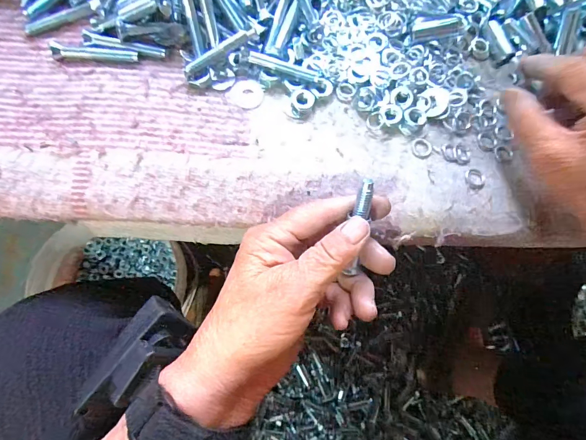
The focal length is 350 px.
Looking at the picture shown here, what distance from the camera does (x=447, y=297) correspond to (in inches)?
26.59

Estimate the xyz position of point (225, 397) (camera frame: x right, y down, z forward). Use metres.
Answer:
(-0.034, 0.089, 0.179)

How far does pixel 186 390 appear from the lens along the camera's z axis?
17.3 centimetres

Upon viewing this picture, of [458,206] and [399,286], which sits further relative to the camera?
[399,286]

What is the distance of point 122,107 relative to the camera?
237mm

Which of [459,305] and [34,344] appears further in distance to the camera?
[459,305]

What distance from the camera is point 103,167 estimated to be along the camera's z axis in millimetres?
219

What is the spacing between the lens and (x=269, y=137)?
24.7cm

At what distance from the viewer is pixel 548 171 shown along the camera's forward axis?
20.7 centimetres

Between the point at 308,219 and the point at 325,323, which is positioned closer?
the point at 308,219

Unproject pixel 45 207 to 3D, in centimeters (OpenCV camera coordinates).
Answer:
(-15.3, -0.7, 21.8)

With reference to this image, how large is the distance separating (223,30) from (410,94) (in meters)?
0.140

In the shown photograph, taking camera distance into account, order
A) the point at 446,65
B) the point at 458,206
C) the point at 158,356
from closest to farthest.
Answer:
the point at 158,356 < the point at 458,206 < the point at 446,65

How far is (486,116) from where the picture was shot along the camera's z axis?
0.264 meters

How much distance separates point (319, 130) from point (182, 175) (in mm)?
100

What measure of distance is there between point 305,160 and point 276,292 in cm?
10.2

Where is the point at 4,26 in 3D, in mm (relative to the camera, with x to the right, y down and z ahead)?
(-206, -138, 253)

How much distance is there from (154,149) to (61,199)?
6.3cm

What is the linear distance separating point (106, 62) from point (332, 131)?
16.6 centimetres

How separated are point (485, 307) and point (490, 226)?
0.522 meters

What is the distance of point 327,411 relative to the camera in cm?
56.7

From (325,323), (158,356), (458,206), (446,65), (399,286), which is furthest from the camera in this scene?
(399,286)

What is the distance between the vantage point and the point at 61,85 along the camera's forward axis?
0.792ft
